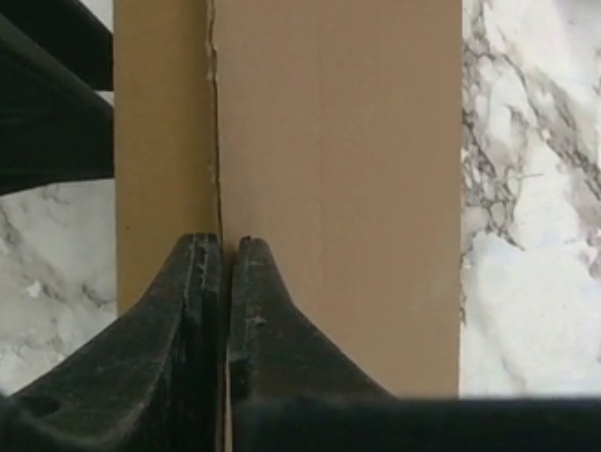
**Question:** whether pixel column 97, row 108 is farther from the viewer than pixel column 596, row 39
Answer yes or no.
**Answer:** No

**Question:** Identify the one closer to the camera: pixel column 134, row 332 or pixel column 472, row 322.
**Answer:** Pixel column 134, row 332, I think.

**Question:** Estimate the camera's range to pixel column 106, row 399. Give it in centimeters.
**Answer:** Its depth is about 7.5 centimeters.

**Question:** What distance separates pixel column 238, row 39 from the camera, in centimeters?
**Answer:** Estimated at 15.3 centimeters.

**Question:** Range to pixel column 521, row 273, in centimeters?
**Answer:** It's roughly 42.0 centimeters from the lens.

